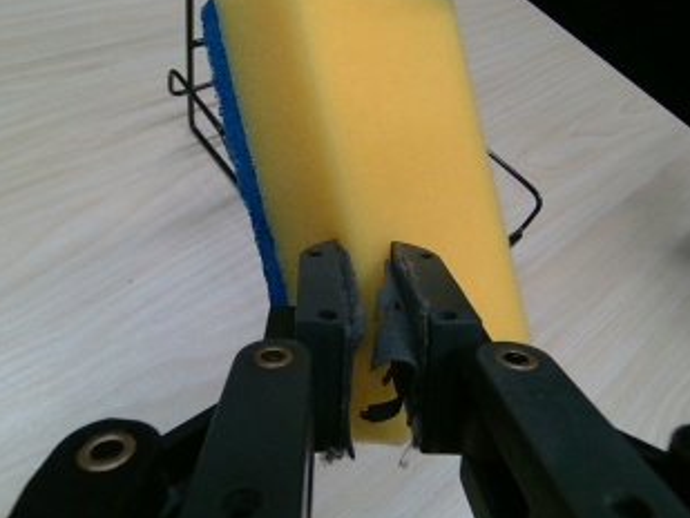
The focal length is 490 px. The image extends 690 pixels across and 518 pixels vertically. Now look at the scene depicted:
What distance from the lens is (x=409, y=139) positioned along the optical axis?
4.42 inches

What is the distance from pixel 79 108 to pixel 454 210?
297mm

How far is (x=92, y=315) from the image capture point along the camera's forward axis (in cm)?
24.8

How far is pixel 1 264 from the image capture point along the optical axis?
0.249 metres

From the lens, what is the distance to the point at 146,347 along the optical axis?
247mm

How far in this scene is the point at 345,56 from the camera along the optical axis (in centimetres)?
10.2

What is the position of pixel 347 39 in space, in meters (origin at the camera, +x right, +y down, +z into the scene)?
(0.000, -0.047, 0.103)

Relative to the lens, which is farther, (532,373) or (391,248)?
(391,248)

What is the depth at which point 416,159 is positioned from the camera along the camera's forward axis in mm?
113

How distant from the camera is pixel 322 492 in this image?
9.17 inches

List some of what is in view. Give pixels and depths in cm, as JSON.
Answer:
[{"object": "yellow sponge", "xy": [376, 159], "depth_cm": 10.6}, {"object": "rack", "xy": [211, 137], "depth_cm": 33.1}]

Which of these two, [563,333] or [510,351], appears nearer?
[510,351]

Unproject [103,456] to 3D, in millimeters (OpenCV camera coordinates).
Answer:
(-30, 25, 59)

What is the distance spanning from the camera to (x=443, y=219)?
0.118 metres

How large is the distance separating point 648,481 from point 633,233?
15.40 inches

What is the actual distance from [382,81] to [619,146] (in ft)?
1.380

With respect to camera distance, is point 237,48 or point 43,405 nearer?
point 237,48

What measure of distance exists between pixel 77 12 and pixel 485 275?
1.280ft
